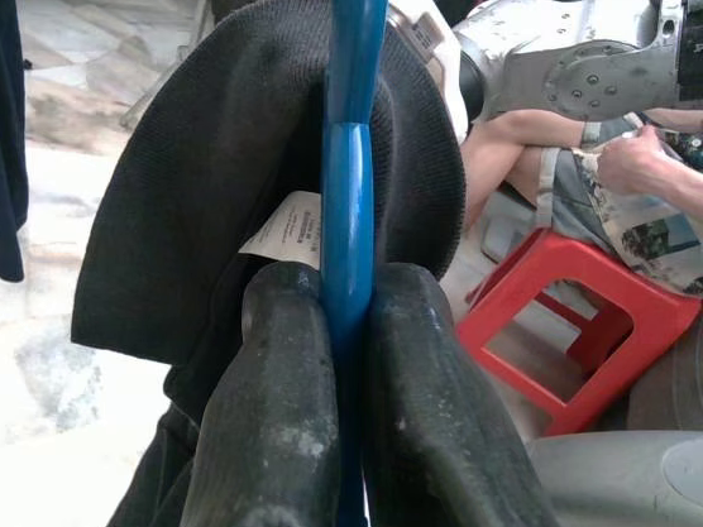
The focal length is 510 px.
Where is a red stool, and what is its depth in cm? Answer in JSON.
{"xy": [642, 310], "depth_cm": 91.5}
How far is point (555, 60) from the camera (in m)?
0.264
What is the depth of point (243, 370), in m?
0.065
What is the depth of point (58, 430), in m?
0.858
